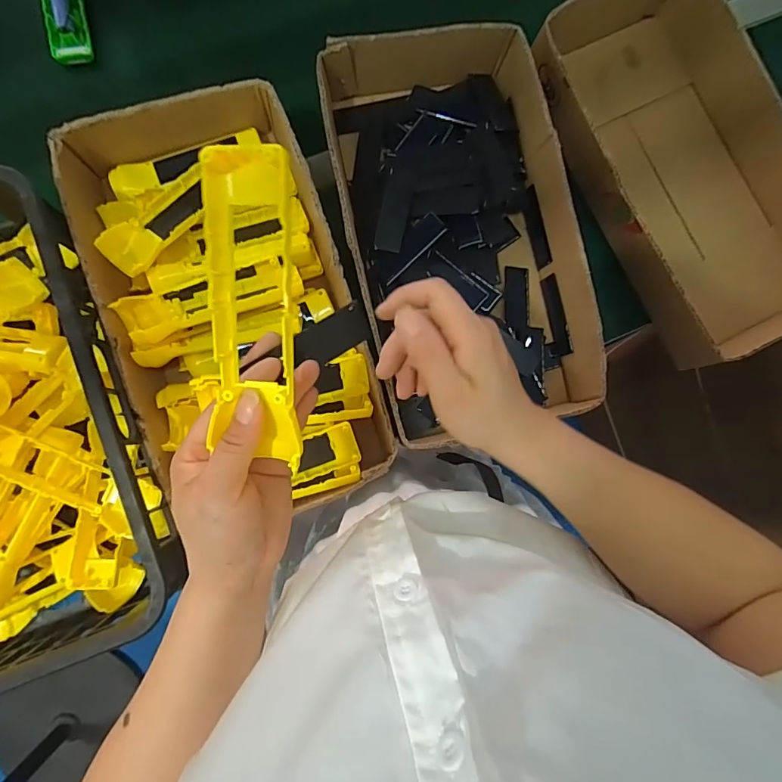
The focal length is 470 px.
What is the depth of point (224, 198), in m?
0.230
